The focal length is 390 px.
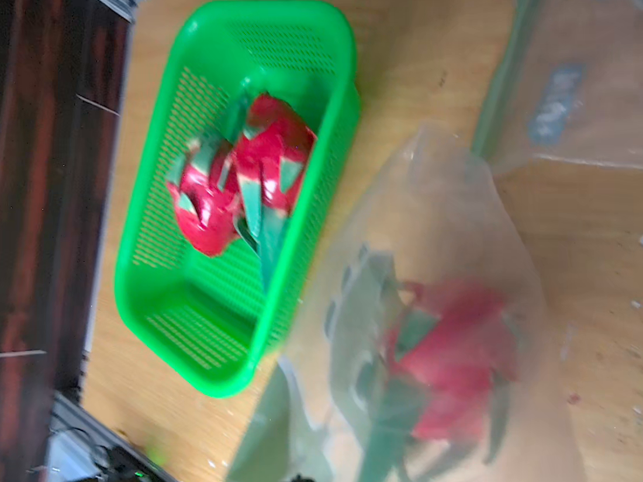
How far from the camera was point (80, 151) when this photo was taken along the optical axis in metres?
0.728

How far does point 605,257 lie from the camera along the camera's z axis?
0.324 meters

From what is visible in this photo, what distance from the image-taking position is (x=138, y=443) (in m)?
0.579

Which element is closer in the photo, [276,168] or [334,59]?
[276,168]

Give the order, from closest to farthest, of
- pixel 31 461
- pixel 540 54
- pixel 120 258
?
pixel 540 54 < pixel 120 258 < pixel 31 461

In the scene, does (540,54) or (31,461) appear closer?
(540,54)

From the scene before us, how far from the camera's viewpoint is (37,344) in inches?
27.07

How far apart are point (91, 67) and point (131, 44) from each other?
9.2 centimetres

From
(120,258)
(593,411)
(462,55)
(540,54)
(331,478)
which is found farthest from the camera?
(120,258)

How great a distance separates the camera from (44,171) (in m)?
0.677

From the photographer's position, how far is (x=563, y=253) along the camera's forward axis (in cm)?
33.9

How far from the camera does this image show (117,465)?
577 mm

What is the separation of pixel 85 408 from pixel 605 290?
30.82 inches

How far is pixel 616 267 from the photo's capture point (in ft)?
1.051

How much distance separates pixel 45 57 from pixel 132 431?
0.616 metres

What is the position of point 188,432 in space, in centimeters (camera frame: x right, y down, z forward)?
(-19.2, 25.7, 52.6)

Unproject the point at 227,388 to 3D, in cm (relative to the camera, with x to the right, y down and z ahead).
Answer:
(-9.5, 13.8, 37.3)

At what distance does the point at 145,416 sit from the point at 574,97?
648 millimetres

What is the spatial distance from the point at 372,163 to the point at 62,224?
2.015 feet

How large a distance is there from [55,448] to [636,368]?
0.905 meters

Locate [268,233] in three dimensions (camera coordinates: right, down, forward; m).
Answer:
(-0.053, -0.005, 0.386)

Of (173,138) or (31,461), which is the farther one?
(31,461)

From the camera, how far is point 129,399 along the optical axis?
0.605 metres
